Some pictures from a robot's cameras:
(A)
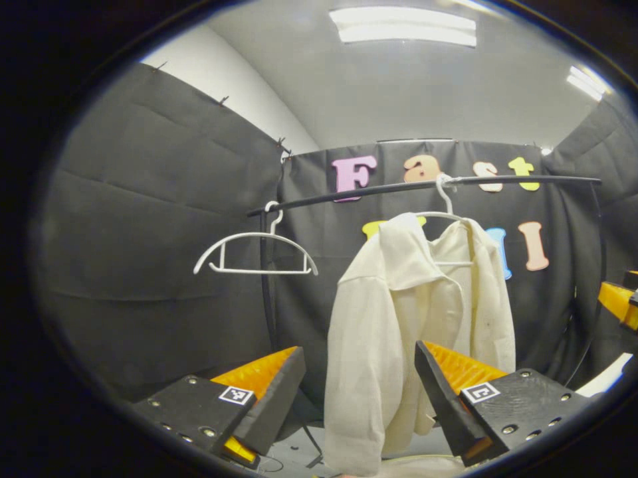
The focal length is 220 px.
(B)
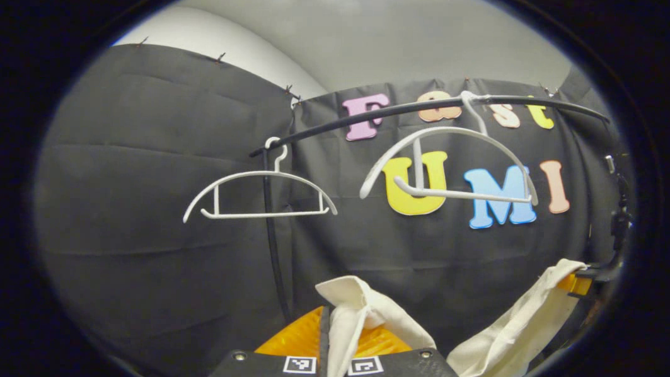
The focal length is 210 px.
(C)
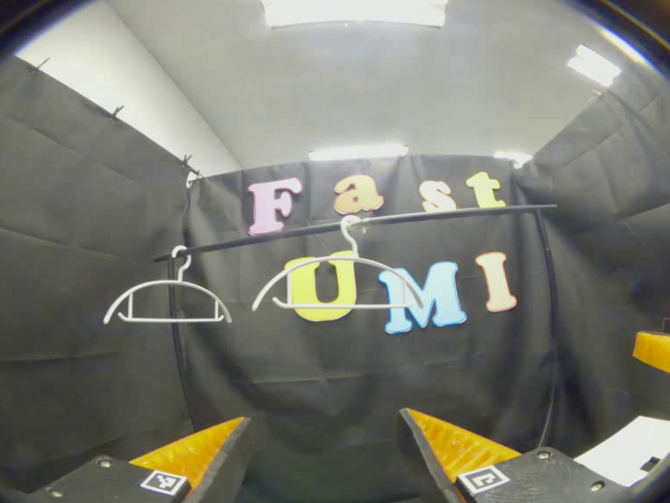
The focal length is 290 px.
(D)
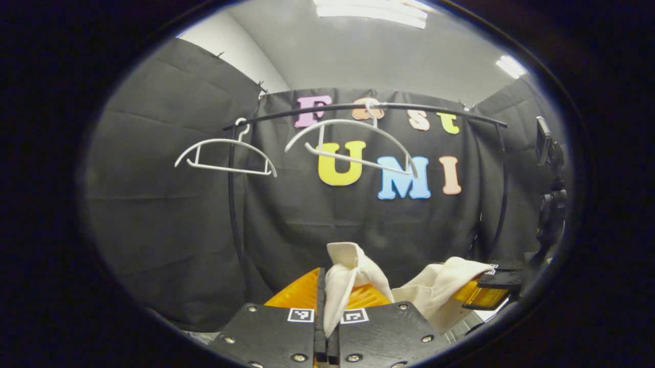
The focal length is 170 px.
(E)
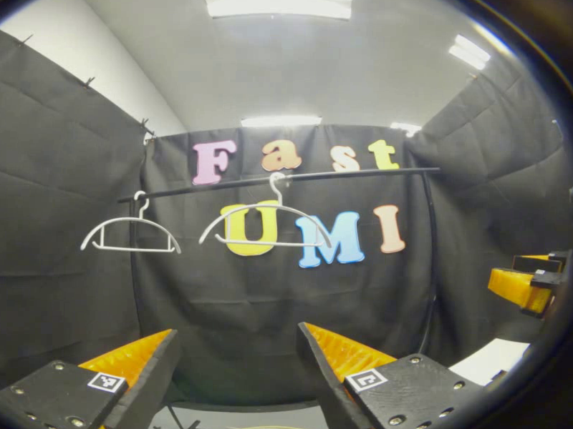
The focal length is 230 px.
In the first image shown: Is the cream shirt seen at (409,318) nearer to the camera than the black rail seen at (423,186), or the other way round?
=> The cream shirt, I think.
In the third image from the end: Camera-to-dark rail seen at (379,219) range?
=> Depth: 571 mm.
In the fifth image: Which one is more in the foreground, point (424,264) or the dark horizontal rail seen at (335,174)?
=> The dark horizontal rail seen at (335,174), it seems.
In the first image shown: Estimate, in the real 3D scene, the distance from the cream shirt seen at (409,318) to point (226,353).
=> The distance is about 914 mm.
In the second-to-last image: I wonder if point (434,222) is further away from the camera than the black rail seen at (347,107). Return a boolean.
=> True
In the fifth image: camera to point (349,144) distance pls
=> I'd say 1367 mm.
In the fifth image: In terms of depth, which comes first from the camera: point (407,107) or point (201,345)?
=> Point (201,345), it seems.
